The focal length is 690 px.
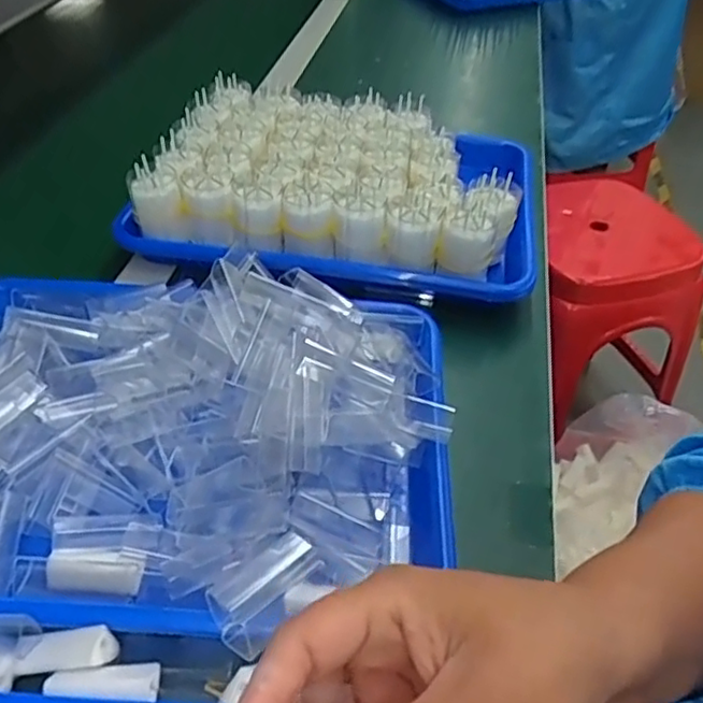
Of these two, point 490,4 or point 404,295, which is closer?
point 404,295

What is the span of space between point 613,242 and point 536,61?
0.324 m

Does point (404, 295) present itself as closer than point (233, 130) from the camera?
Yes

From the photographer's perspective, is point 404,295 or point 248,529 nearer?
point 248,529

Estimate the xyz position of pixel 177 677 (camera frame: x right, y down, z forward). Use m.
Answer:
(-0.078, 0.147, 0.312)

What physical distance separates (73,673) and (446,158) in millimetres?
441

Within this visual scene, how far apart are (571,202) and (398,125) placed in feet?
2.092

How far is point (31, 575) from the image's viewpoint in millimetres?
347

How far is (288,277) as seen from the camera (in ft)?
1.548

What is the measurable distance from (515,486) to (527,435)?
0.048 meters

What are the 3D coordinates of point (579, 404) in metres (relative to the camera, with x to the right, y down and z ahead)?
(0.542, 0.126, 1.644)

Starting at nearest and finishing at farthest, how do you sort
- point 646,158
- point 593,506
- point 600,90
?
point 593,506
point 600,90
point 646,158

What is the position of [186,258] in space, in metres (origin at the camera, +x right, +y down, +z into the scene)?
(-0.127, -0.072, 0.535)

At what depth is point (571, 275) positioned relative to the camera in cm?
102.1

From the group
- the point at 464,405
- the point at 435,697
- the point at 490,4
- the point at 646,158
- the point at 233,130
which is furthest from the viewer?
the point at 646,158

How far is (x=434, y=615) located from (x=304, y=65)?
946 mm

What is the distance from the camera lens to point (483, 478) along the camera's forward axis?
0.418m

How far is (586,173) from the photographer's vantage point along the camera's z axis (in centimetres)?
186.0

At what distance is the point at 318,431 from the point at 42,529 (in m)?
0.154

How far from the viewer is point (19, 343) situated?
408 mm

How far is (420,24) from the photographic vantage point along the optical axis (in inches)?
39.40

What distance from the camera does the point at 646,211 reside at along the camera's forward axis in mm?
1111

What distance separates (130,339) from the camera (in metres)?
0.432
